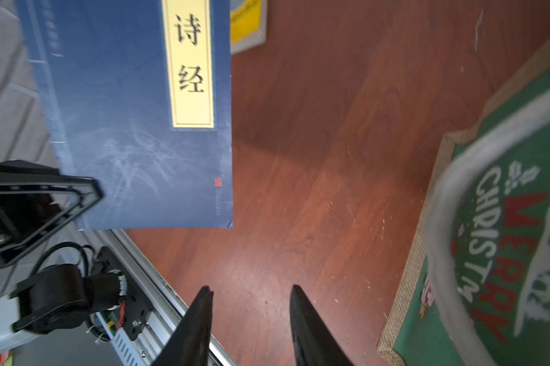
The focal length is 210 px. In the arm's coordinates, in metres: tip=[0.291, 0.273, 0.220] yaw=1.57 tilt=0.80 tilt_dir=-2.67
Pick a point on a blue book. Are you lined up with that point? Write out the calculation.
Blue book: at (131, 63)
Spot straight below the gripper: (321, 257)
Error right in the image ≈ -0.092 m
Error up in the image ≈ 0.139 m
Image right, in the arm's axes = (cos(yaw), sin(yaw)) = (cos(1.57), sin(1.57)) = (0.001, 1.000)
Image up, in the arm's axes = (-sin(yaw), cos(yaw)) = (-1.000, 0.001)
Move = error right × image right + error up × image up = -0.092 × (0.001, 1.000) + 0.139 × (-1.000, 0.001) = (-0.139, -0.092) m
New position = tip + move = (0.291, 0.273) + (-0.139, -0.092) = (0.152, 0.181) m
Distance to move = √((-0.139)² + (-0.092)²) = 0.167 m
Lined up (within 0.02 m)? 0.167 ≥ 0.02, so no
